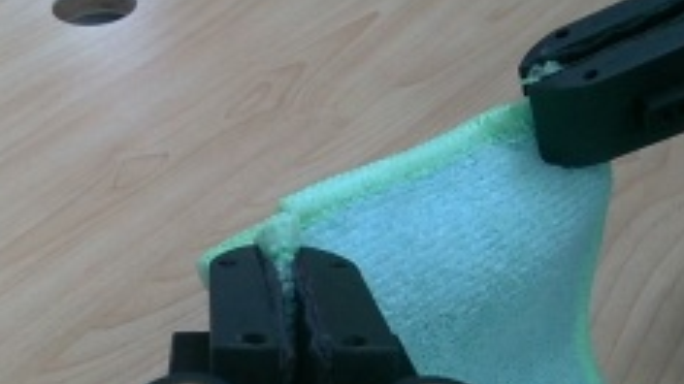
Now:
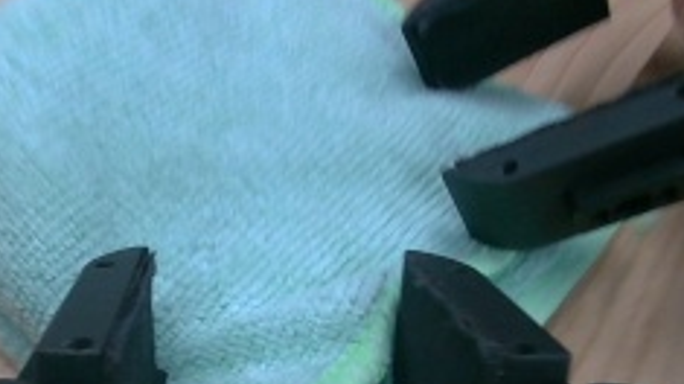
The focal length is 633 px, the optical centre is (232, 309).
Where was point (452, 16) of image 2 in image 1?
moved
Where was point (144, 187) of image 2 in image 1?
out of view
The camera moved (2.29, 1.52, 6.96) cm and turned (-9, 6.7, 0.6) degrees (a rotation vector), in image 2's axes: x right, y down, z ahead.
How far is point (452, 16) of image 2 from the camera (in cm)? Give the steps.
Match in image 1: it moved, so can't triangulate
Depth ≈ 13.2 cm
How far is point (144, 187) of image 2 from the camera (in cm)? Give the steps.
Match in image 1: out of view, so can't triangulate
Depth ≈ 10.4 cm
